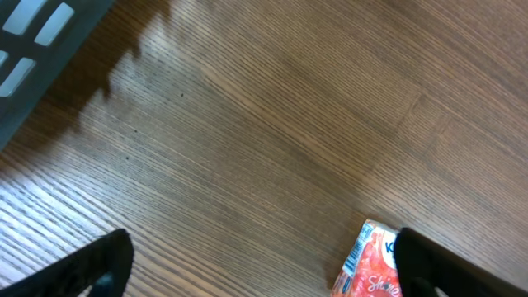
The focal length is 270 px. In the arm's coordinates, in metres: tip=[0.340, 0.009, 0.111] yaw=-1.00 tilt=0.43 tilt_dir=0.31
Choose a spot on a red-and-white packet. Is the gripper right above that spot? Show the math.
Red-and-white packet: at (367, 279)
Spot straight below the gripper: (245, 183)
Gap right in the picture ≈ 0.093 m
Gap up in the picture ≈ -0.072 m
Picture right, in the arm's axes = (cos(yaw), sin(yaw)) = (cos(-1.00), sin(-1.00)) = (0.540, -0.841)
Picture up, in the arm's axes = (-sin(yaw), cos(yaw)) = (0.841, 0.540)
Move = gap right · picture right + gap up · picture up = 0.093 · (0.540, -0.841) + (-0.072) · (0.841, 0.540) = (-0.010, -0.117) m
Goal = tip + move = (0.340, 0.009) + (-0.010, -0.117) = (0.330, -0.108) m
Distance to move = √((-0.010)² + (-0.117)²) = 0.117 m
Lined up (within 0.02 m)? 0.117 ≥ 0.02, so no
